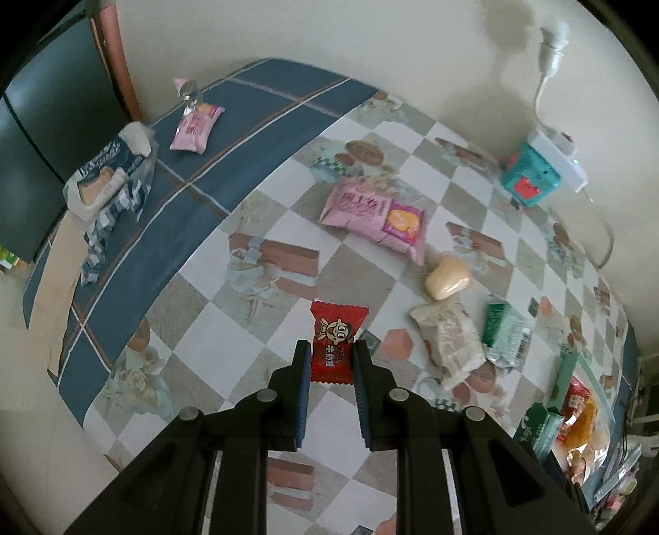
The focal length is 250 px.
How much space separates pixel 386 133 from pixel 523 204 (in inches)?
10.06

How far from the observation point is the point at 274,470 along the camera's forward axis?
0.561 ft

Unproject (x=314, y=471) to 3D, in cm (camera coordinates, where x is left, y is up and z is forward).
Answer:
(1.2, -16.3, 17.5)

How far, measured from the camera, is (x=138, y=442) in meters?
0.15

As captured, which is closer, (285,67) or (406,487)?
(406,487)

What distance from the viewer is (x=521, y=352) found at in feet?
0.67

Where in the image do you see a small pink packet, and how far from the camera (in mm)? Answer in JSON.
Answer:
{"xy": [196, 125], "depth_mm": 245}

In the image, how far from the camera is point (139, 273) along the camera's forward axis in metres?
0.21

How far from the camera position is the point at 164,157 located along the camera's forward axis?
0.26 meters

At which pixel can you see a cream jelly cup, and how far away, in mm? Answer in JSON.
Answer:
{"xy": [446, 282], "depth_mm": 217}

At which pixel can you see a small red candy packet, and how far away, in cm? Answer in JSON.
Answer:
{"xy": [335, 340], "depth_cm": 12.0}

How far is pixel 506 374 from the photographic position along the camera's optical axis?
0.723ft

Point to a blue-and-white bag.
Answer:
(106, 176)

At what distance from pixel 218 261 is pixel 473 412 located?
23.0 cm

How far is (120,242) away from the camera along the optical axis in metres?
0.22

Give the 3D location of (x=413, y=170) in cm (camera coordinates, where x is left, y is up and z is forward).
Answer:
(-11.1, 14.7, 29.3)

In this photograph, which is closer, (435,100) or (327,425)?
(327,425)

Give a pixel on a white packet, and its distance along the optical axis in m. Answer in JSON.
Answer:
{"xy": [449, 337], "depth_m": 0.209}

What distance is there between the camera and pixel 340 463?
0.18 m

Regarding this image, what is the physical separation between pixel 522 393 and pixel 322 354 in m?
0.27

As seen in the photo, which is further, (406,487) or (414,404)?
(414,404)

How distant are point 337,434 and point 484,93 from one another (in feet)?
1.64
